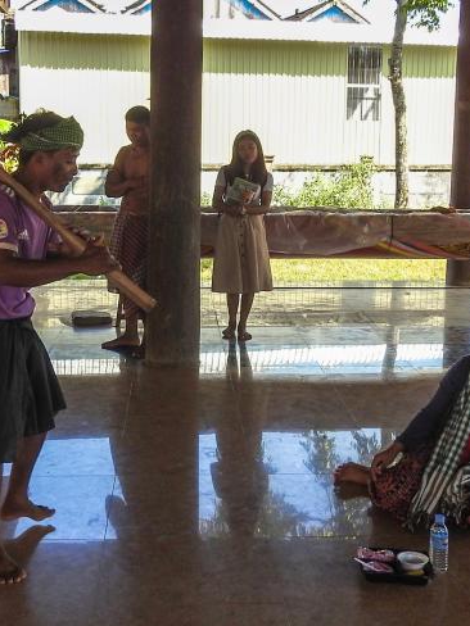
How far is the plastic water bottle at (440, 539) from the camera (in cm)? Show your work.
Opposite edges: (439, 513), (438, 572)
Actual size: about 21.6 cm
Size in the image = sqrt((439 - 438)^2 + (572 - 513)^2) = 59 px
Focal length: about 1010 px
Depth = focal length * actual size / size in the image = 1010 * 21.6 / 59 = 369.8 cm
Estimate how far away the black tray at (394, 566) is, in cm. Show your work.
Opposite edges: (354, 562), (434, 568)
Actual size: about 27.8 cm
Size in the image = sqrt((434 - 354)^2 + (568 - 562)^2) = 80 px
Depth = focal length * actual size / size in the image = 1010 * 27.8 / 80 = 351.0 cm
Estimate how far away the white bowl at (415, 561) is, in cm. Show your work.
Opposite edges: (396, 559), (429, 562)
Actual size: about 11.8 cm
Size in the image = sqrt((429 - 396)^2 + (562 - 559)^2) = 33 px
Depth = focal length * actual size / size in the image = 1010 * 11.8 / 33 = 361.2 cm
